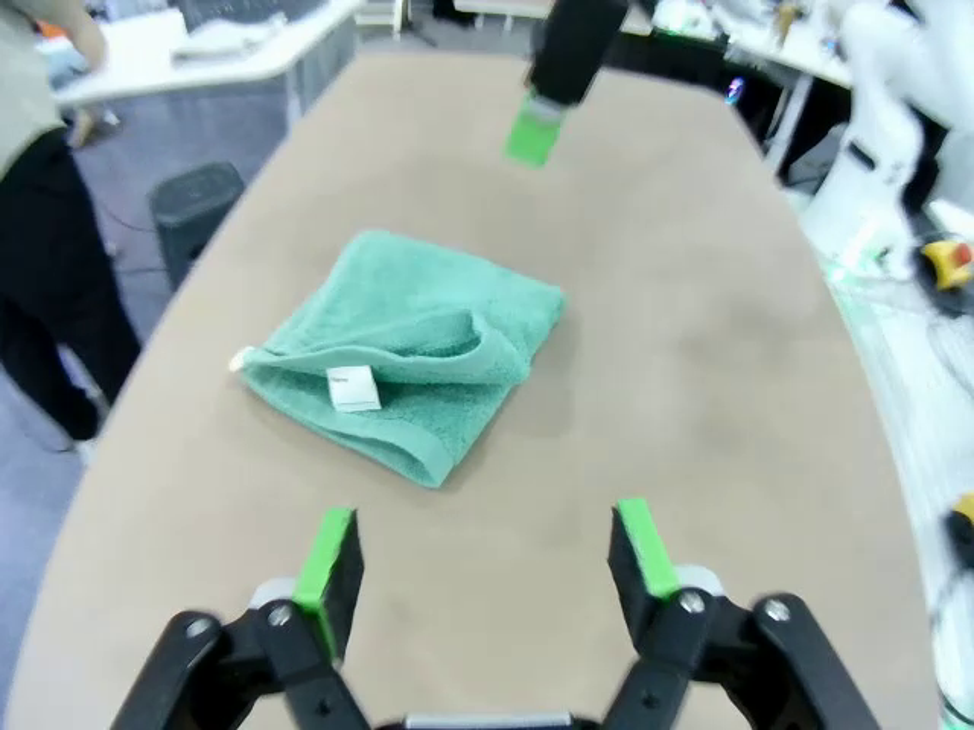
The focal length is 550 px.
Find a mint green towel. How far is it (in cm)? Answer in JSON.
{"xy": [448, 327], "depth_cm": 38.2}
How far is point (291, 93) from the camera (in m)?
1.052
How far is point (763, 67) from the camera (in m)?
2.094
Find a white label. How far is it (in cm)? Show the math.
Location: (353, 391)
Endpoints: (349, 367), (357, 411)
Span in the image = √((357 - 349)² + (411 - 367)²) = 45 px
Real span ≈ 2.9 cm
Depth = focal length · real span / span in the image = 550 · 2.9 / 45 = 35.4 cm
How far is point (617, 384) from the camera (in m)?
0.384
